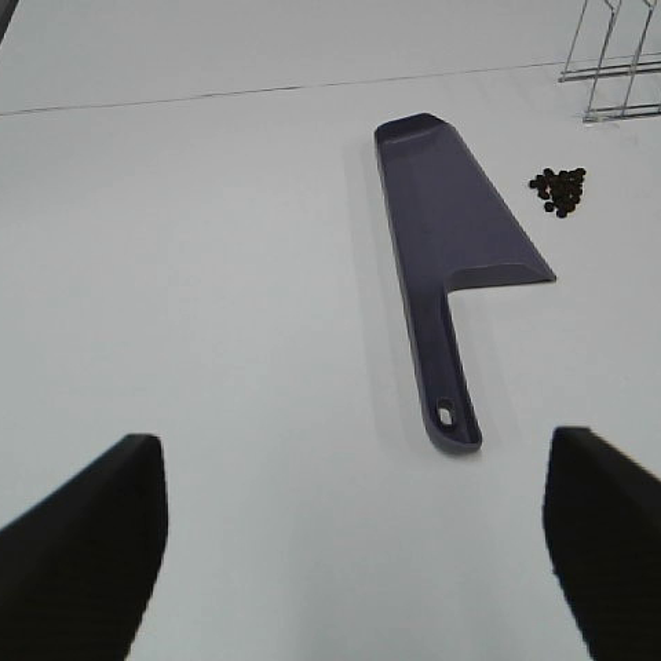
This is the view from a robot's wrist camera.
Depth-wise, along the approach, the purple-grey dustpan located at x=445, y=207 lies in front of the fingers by 439 millimetres.
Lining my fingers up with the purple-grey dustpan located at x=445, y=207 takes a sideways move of 81 millimetres to the right.
